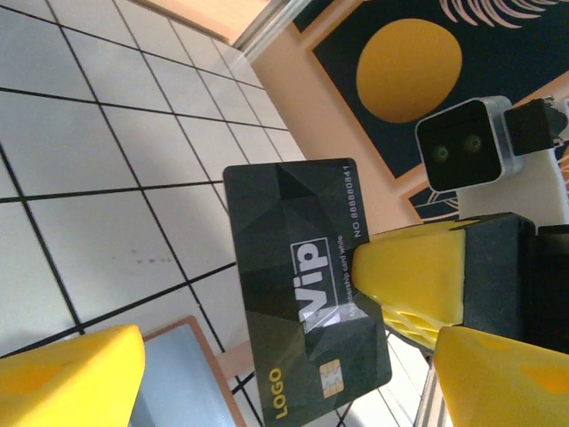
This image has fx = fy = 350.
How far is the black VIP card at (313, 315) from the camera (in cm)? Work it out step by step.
Real size ≈ 8.4 cm
Endpoints: (288, 163), (330, 410)
Apparent size = sqrt((330 - 288)^2 + (410 - 163)^2) = 251 px
Distance from the camera = focal length * real size / apparent size = 350 * 8.4 / 251 = 11.7 cm
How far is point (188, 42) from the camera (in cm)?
56.0
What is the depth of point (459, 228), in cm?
12.5
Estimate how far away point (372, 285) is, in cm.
12.4
